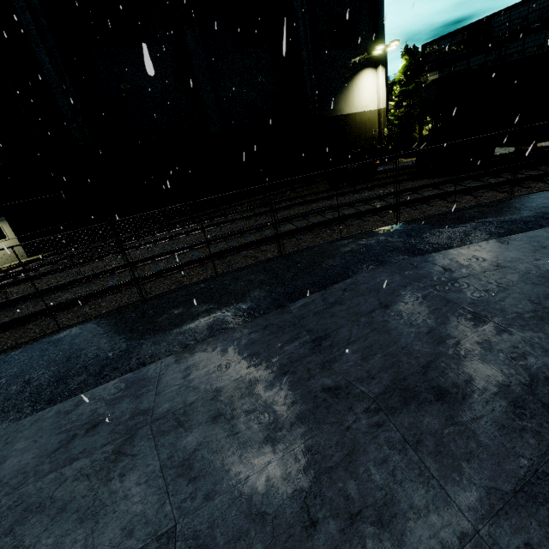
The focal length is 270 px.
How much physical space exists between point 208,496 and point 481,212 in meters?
9.92

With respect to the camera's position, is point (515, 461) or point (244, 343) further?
point (244, 343)

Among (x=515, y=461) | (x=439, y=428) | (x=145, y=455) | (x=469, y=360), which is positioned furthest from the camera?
(x=469, y=360)

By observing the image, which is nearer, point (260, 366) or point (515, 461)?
point (515, 461)

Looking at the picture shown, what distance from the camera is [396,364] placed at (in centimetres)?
340

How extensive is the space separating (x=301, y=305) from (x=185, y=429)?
9.04ft

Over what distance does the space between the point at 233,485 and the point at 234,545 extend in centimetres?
43

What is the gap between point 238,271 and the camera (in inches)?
308

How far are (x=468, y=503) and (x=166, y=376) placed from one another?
3.64m

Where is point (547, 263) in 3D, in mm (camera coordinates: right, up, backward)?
(4767, 187, -4789)

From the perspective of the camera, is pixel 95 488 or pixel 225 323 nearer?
pixel 95 488

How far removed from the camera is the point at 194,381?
3.83 m

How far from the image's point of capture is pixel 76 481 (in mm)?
2814

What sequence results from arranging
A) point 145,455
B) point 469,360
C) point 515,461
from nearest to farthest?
1. point 515,461
2. point 145,455
3. point 469,360

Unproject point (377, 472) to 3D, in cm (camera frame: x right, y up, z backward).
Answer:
(88, -170, -236)

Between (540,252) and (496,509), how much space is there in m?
5.13

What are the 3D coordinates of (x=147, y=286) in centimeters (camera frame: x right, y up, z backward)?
(-356, -35, -771)

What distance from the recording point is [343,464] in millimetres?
2469

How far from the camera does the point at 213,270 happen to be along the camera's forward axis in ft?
26.5

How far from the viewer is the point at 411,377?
317 centimetres

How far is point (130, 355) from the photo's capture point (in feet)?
16.5

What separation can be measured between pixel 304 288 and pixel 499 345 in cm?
354

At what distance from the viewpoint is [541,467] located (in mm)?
2168
